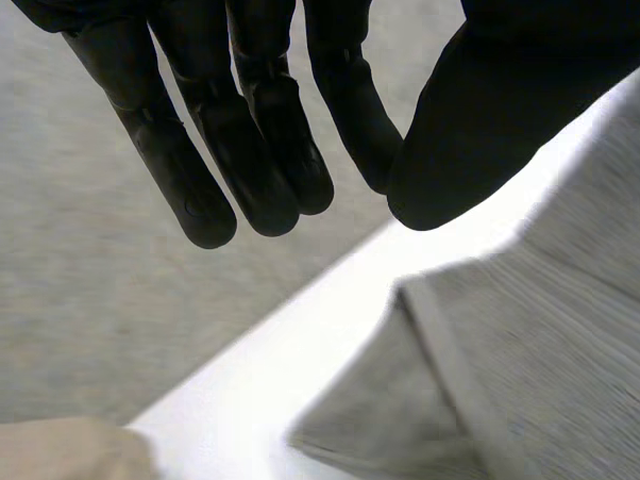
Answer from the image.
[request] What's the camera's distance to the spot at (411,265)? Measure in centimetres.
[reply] It's roughly 46.7 centimetres from the lens.
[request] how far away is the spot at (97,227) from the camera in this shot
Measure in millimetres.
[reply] Looks like 512 millimetres.
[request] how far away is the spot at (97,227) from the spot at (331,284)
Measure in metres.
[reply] Roughly 0.303 metres.
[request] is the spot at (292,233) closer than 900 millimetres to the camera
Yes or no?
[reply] Yes
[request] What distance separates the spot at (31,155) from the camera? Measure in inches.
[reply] 19.1 inches.
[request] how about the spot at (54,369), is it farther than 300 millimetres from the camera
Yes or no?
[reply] Yes
